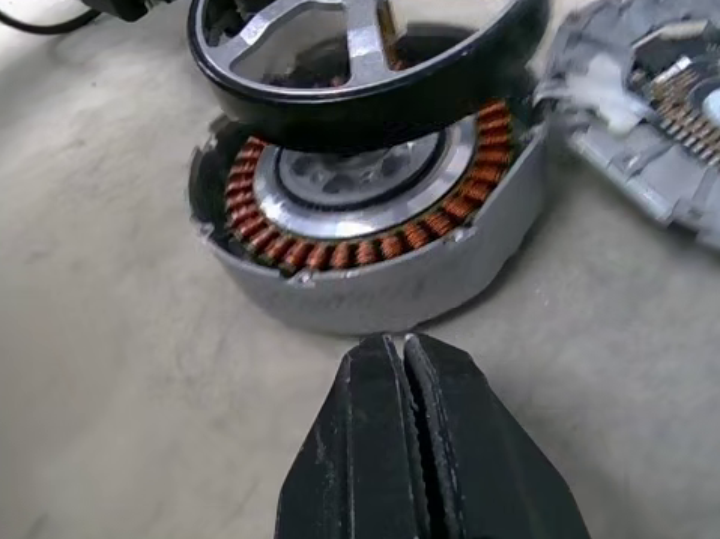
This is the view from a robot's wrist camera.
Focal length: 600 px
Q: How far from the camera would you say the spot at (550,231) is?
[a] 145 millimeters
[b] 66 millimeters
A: [a]
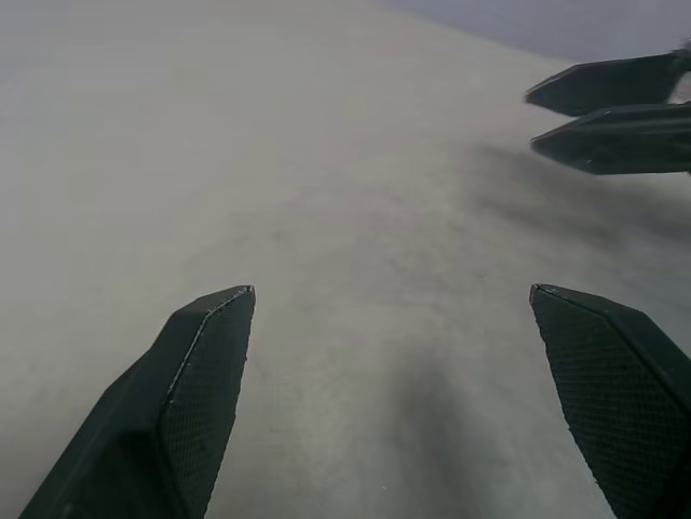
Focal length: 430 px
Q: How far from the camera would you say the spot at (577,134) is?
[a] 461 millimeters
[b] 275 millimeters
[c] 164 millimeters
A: [c]
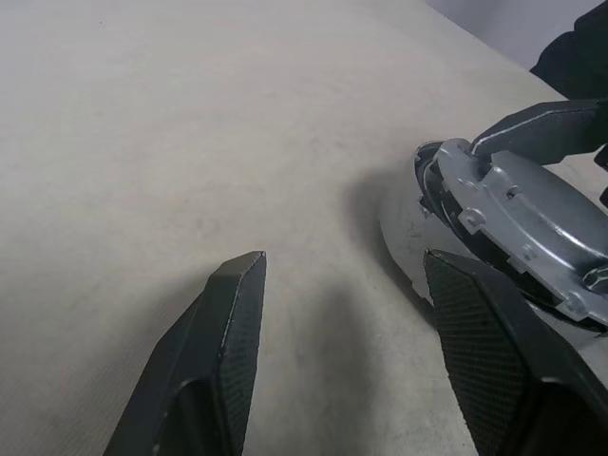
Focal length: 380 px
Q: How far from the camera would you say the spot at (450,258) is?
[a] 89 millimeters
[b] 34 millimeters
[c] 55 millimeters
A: [a]
